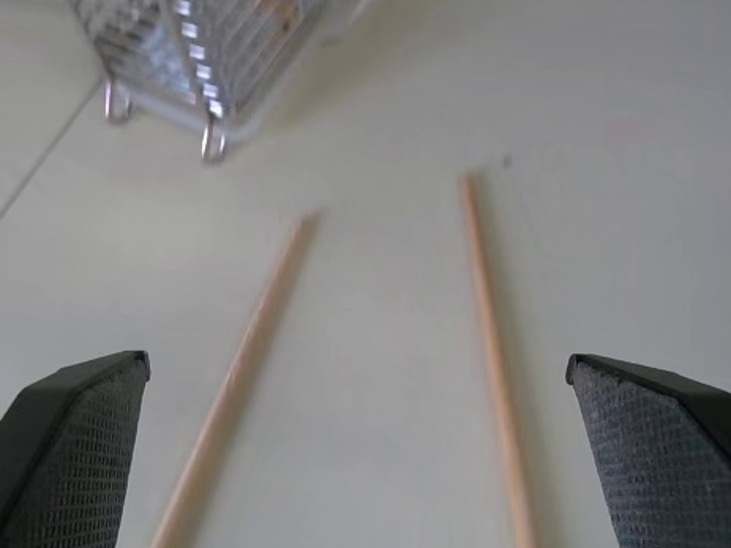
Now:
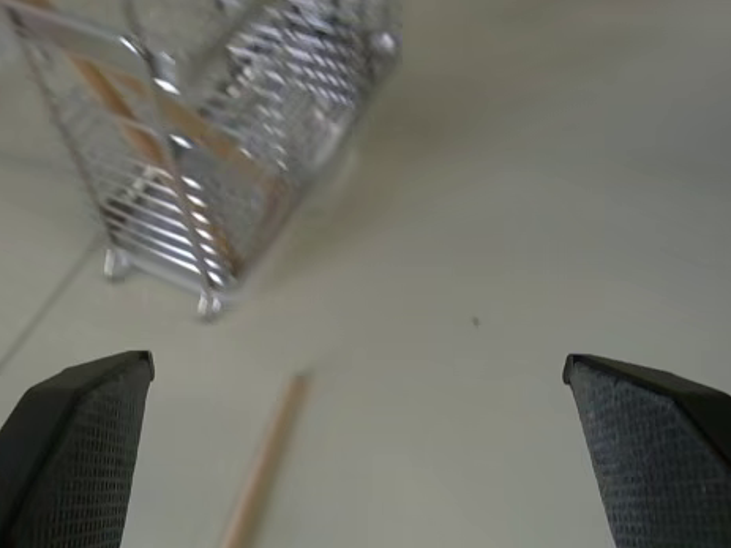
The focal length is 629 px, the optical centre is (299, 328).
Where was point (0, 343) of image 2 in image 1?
[1, 190]
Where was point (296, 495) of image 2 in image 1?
[299, 340]
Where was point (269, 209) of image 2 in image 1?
[280, 38]
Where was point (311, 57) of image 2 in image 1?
out of view
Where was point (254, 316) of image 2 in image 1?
[262, 156]
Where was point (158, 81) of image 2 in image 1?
out of view
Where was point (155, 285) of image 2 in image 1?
[157, 125]
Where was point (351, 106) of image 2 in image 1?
out of view
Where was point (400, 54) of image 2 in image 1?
out of view
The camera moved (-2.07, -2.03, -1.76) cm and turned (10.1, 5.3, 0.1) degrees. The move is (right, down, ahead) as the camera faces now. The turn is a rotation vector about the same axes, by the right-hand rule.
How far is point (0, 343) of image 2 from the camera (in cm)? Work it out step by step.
Match in image 1: (1, 190)
Lens distortion: small
Without the rotation = (1, 190) rotated by (-10.1, -5.3, -0.1) degrees = (-66, 300)
Shift in x = -66 - 0 = -66 px
Pixels from centre = -66 - 299 = -365 px
Depth = (focal length * move right - pixels from centre * move ahead) / shift = (629 * (-2.07) - (-365) * (-1.76)) / (-66) = (-1302.03 - 642.4) / (-66) = -1944.43 / (-66) = 29.5 cm
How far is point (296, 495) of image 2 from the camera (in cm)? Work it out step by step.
Match in image 1: (299, 340)
Lens distortion: small
Without the rotation = (299, 340) rotated by (-10.1, -5.3, -0.1) degrees = (240, 453)
Shift in x = 240 - 296 = -56 px
Pixels from centre = 240 - 299 = -59 px
Depth = (focal length * move right - pixels from centre * move ahead) / shift = (629 * (-2.07) - (-59) * (-1.76)) / (-56) = (-1302.03 - 103.84) / (-56) = -1405.87 / (-56) = 25.1 cm
